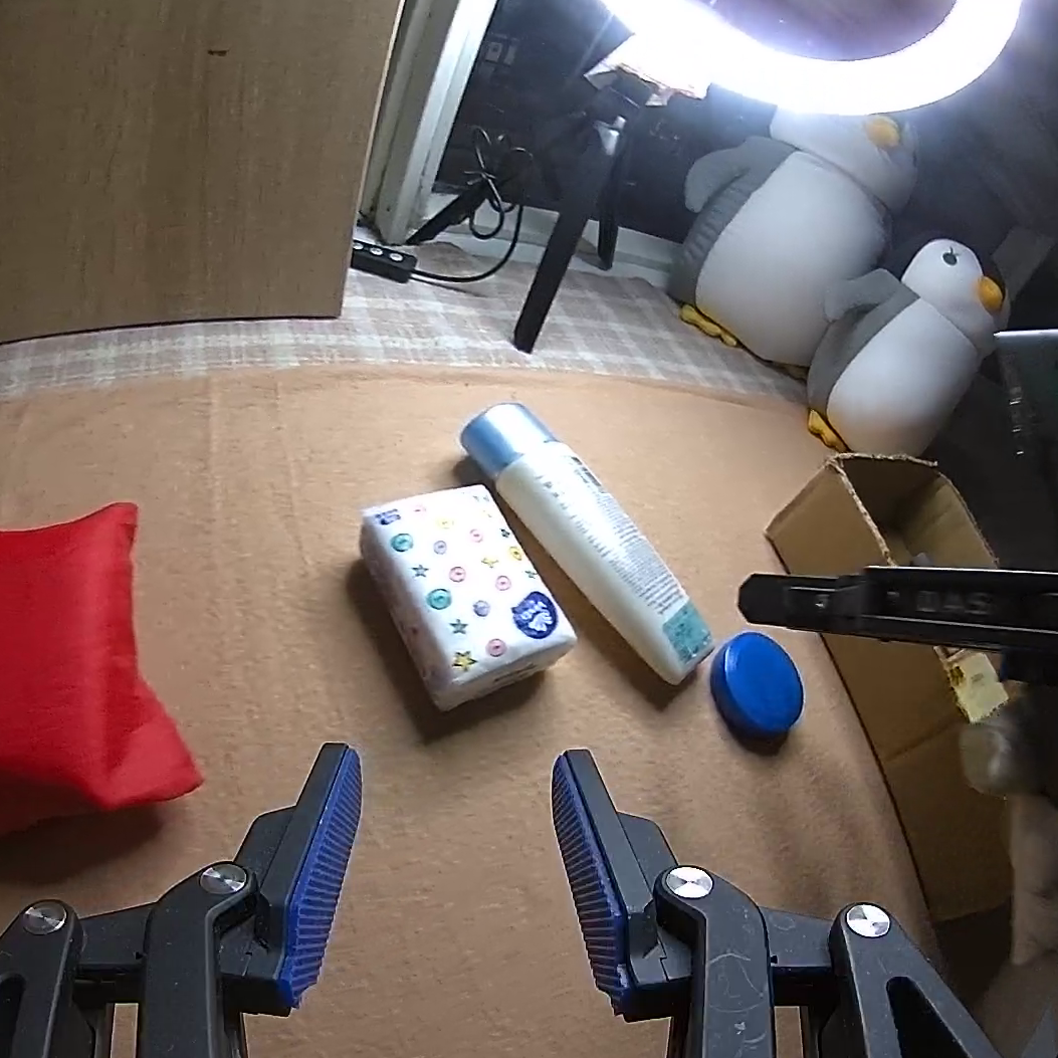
[INFO] measured distance the white tube near <540, 477> to the cardboard box near <863, 509> (cm): 16.6
[INFO] the white tube longest visible dimension (cm): 14.0
